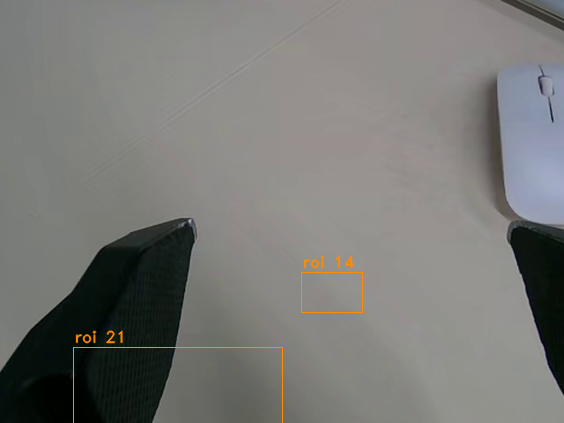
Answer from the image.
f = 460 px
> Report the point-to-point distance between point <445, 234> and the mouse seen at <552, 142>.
0.083 m
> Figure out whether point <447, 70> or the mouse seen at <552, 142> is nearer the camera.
the mouse seen at <552, 142>
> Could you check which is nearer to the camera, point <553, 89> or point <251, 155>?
point <553, 89>
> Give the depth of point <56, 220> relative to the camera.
0.347 m
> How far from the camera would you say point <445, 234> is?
0.263 m
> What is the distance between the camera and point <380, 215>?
0.278 m
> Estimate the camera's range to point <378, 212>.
0.280 m
